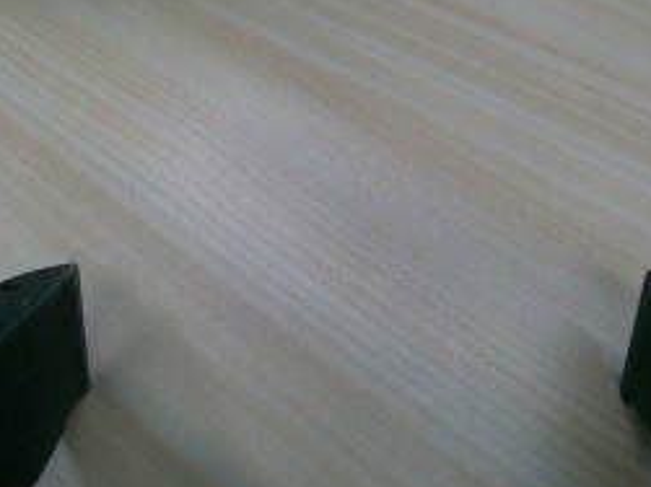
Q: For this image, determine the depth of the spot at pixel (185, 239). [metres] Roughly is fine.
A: Measured from the camera, the spot at pixel (185, 239) is 0.11 metres away.
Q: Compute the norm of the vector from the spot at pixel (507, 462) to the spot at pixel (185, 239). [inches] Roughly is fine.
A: The real-world distance between the spot at pixel (507, 462) and the spot at pixel (185, 239) is approximately 3 inches.
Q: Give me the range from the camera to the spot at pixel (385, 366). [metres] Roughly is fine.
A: Measured from the camera, the spot at pixel (385, 366) is 0.10 metres away.
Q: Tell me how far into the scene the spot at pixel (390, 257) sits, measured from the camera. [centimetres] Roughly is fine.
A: The spot at pixel (390, 257) lies at roughly 11 centimetres from the camera.
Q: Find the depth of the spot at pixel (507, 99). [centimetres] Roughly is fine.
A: The spot at pixel (507, 99) sits 13 centimetres from the camera.
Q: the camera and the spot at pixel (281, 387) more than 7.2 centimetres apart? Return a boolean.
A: true
